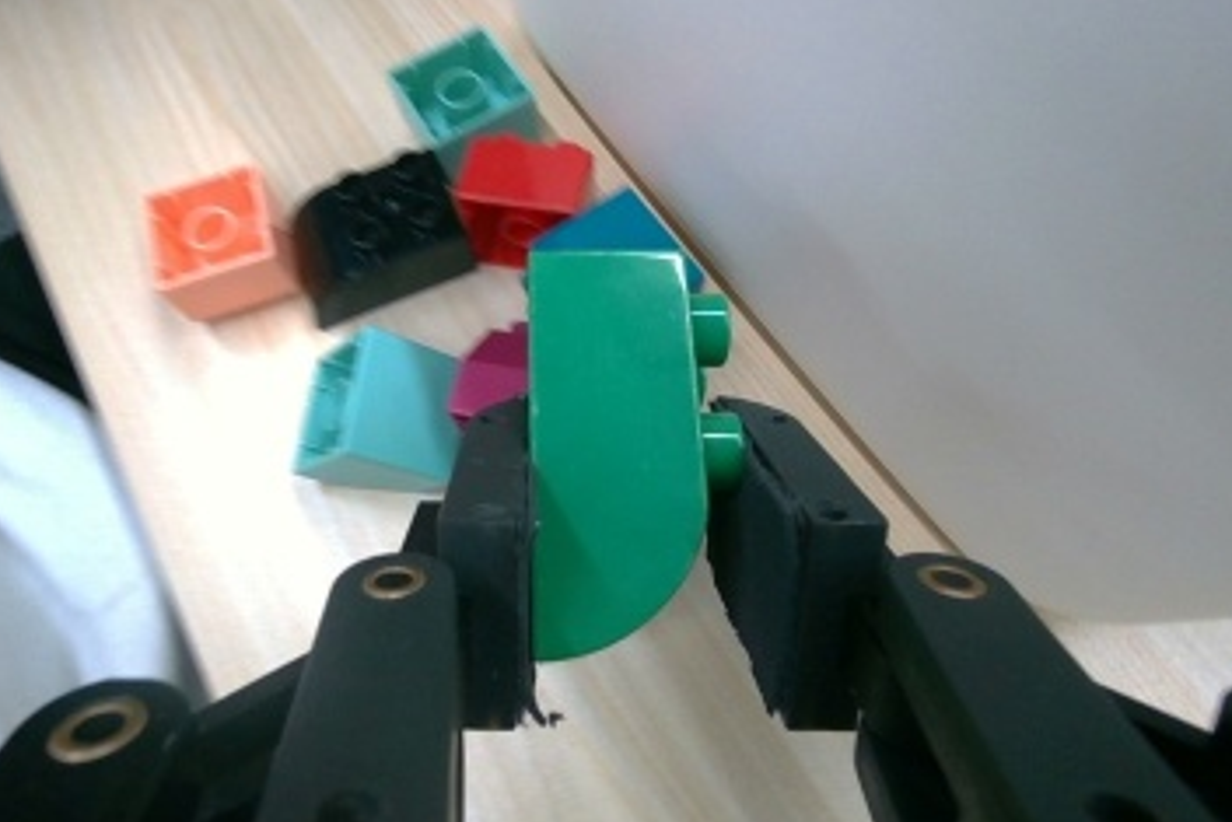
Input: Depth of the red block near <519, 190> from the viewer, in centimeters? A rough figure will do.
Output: That's 19 centimeters.
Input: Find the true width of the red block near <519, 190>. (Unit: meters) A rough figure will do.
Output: 0.03 meters wide.
